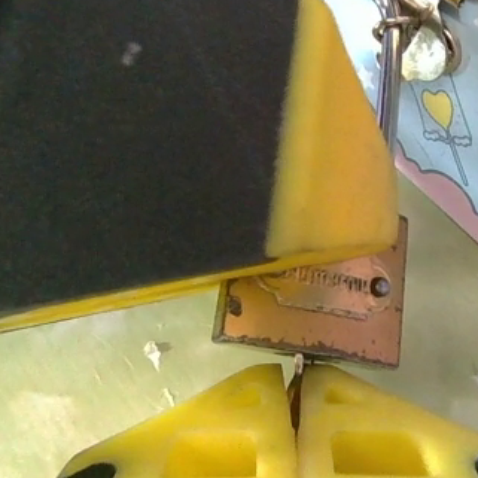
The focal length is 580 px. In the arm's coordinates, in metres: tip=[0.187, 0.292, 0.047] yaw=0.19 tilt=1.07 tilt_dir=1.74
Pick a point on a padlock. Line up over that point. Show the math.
Padlock: pixel (317, 314)
Going straight down, the gripper lands at: (295, 396)
Error right in the picture ≈ 0.003 m
Error up in the picture ≈ 0.010 m
Picture right, in the arm's axes = (cos(yaw), sin(yaw)) = (cos(0.19), sin(0.19)) = (0.982, 0.189)
Picture up, in the arm's axes = (-sin(yaw), cos(yaw)) = (-0.189, 0.982)
Move = error right * picture right + error up * picture up = 0.003 * (0.982, 0.189) + 0.010 * (-0.189, 0.982) = (0.001, 0.010) m
New position = tip + move = (0.187, 0.292) + (0.001, 0.010) = (0.188, 0.302) m
Length of the move = sqrt(0.001^2 + 0.010^2) = 0.010 m
Lined up to begin with (within 0.02 m)? 0.010 < 0.02, so yes
